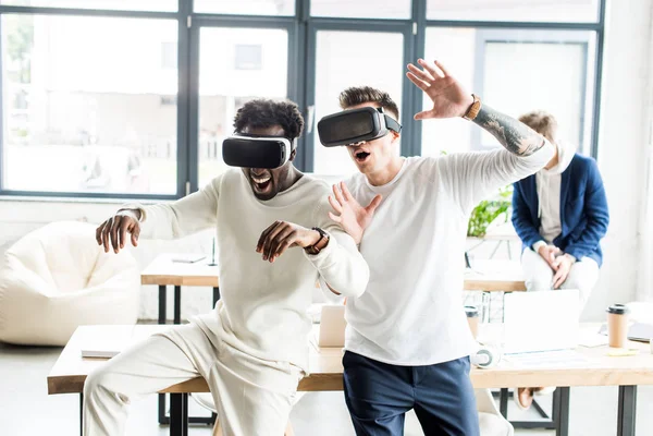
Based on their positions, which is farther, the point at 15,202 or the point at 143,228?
the point at 15,202

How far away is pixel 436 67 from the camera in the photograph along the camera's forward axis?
5.87 feet

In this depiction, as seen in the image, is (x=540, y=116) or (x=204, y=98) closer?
(x=540, y=116)

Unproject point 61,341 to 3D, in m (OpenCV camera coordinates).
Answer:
(-1.60, 0.74, 4.41)

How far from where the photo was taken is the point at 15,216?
204 inches

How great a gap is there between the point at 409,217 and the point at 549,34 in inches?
156

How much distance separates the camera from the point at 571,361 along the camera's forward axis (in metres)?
2.19

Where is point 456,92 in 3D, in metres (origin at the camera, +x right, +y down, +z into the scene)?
(0.32, -0.31, 1.78)

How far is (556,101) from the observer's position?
543 centimetres

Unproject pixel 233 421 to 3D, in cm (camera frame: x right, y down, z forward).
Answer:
(-24, 53, 190)

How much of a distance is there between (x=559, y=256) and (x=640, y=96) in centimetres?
258

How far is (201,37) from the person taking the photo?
17.2 ft

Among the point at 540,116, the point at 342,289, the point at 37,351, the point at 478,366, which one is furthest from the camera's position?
the point at 37,351

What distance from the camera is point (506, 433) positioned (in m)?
2.46

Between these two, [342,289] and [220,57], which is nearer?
[342,289]

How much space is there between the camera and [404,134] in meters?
5.38

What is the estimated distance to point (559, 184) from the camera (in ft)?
10.5

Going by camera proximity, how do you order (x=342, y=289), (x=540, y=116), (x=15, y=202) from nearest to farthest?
1. (x=342, y=289)
2. (x=540, y=116)
3. (x=15, y=202)

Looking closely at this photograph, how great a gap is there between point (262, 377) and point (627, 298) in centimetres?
409

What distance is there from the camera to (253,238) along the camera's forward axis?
200cm

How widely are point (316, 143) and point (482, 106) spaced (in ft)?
11.8

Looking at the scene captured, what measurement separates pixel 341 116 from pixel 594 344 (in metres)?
1.24

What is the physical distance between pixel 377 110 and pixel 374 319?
528 millimetres
